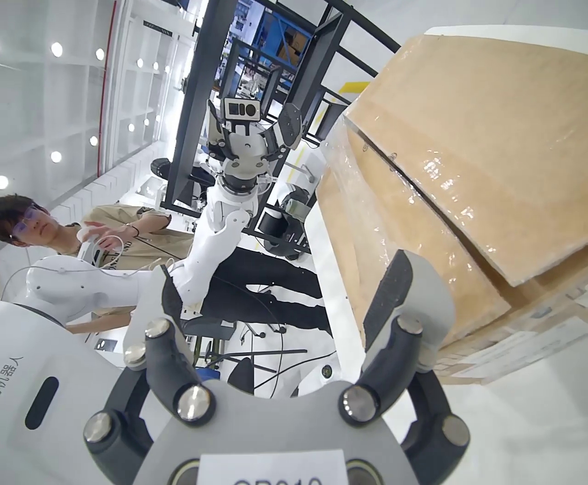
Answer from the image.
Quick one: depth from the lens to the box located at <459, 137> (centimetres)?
About 15.6 cm
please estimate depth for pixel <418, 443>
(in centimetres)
About 6.0 cm
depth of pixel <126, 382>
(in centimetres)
About 7.0 cm
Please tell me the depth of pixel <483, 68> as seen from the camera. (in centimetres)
About 15.3 cm
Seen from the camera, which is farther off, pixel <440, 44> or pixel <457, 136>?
Pixel <440, 44>
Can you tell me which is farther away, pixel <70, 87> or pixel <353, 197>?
Pixel <70, 87>
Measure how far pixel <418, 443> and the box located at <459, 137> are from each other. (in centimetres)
About 19.1 cm
